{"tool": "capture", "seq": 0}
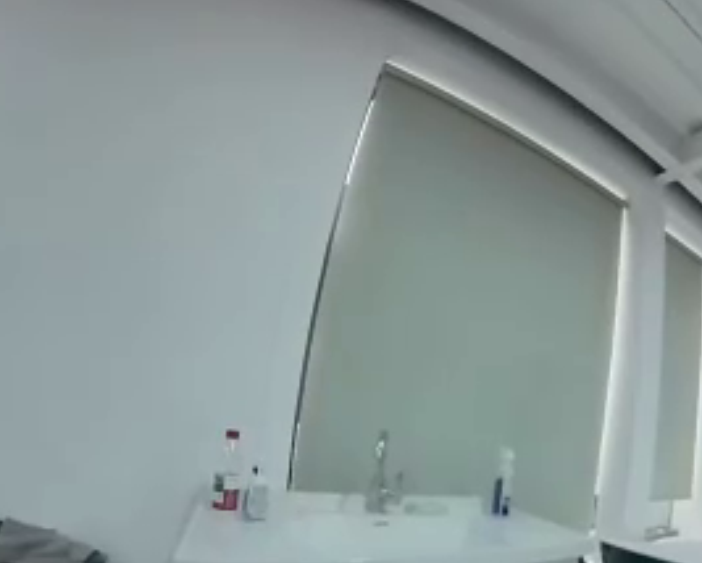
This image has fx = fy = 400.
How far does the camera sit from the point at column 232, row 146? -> 138 centimetres
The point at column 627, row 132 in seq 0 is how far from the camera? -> 180 centimetres
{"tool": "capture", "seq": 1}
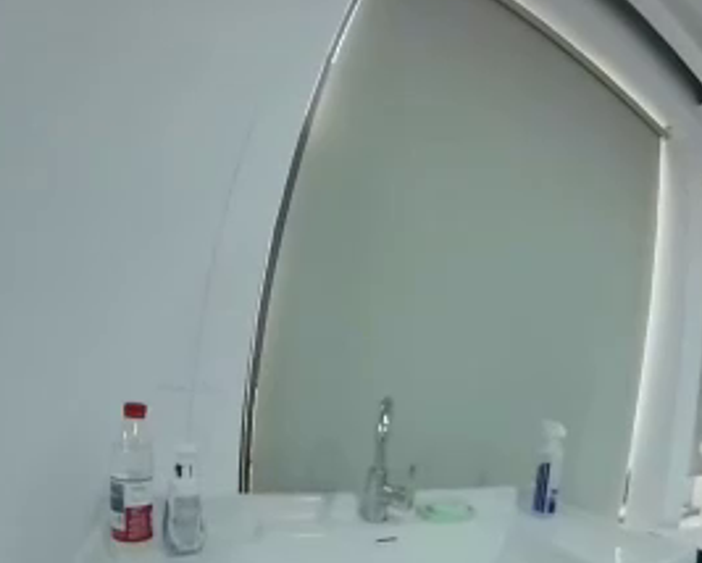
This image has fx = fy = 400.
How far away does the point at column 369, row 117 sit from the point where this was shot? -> 116 centimetres
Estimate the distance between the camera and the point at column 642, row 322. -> 142 centimetres
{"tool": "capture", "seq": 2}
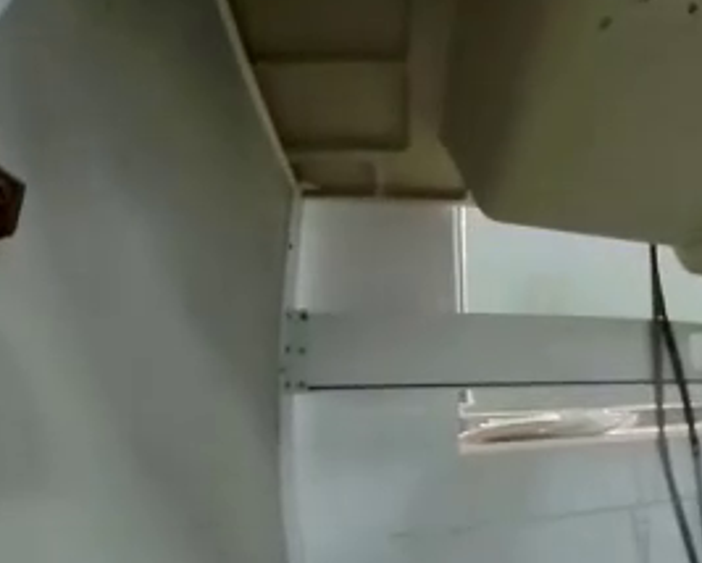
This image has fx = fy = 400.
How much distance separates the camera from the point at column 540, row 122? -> 24 centimetres
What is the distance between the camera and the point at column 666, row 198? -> 26 centimetres
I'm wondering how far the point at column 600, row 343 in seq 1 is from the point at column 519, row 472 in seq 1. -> 62 centimetres
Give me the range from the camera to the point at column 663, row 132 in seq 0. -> 181 centimetres
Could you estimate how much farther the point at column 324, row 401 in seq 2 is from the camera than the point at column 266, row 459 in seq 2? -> 10 centimetres
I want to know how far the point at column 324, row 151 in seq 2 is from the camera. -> 45 centimetres
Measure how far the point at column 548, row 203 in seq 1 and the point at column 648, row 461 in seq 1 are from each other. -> 117 centimetres
